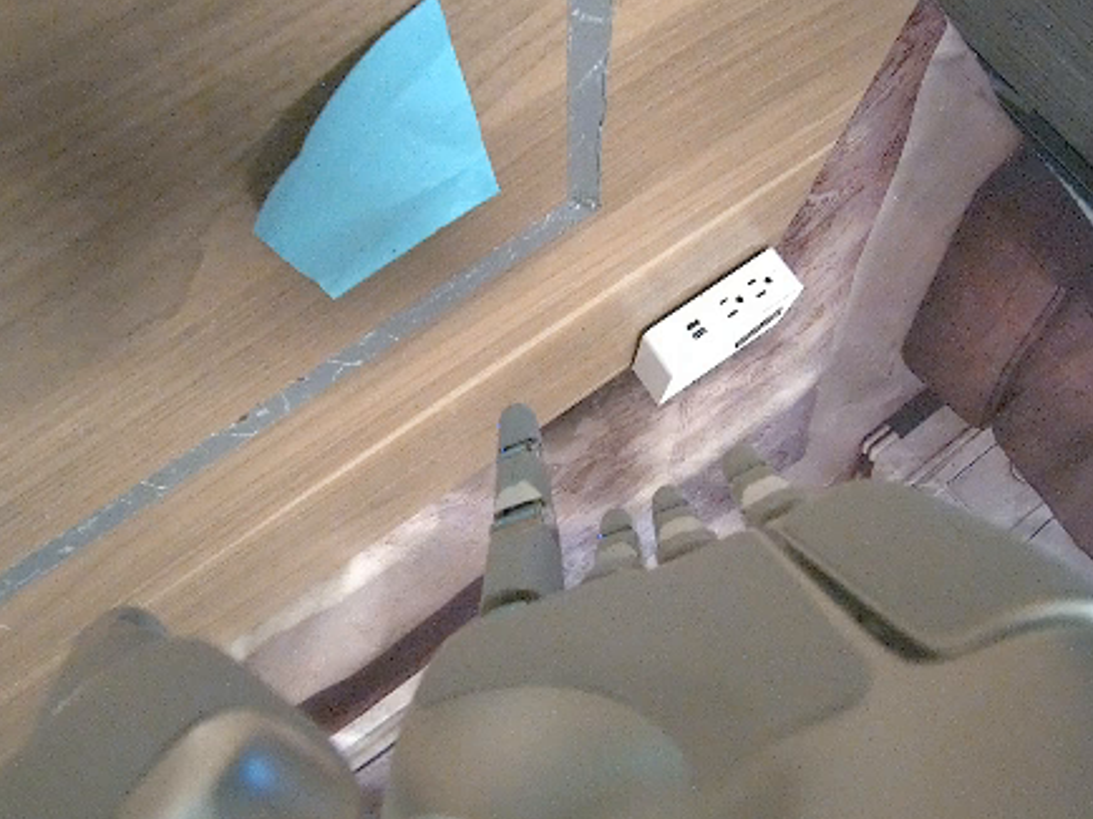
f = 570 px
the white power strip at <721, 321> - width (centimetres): 5.8
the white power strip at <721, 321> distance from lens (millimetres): 490
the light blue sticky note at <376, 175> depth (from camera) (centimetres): 18.2
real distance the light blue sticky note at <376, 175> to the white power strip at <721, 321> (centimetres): 37.1
